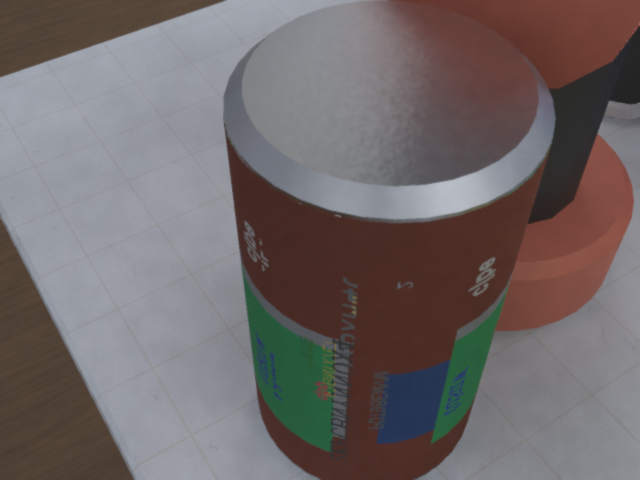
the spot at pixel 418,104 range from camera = 0.148 m
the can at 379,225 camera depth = 0.135 m
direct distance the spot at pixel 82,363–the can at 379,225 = 0.153 m
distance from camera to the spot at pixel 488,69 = 0.155 m
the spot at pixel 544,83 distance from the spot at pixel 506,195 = 0.032 m
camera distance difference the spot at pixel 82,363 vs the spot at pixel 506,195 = 0.114 m
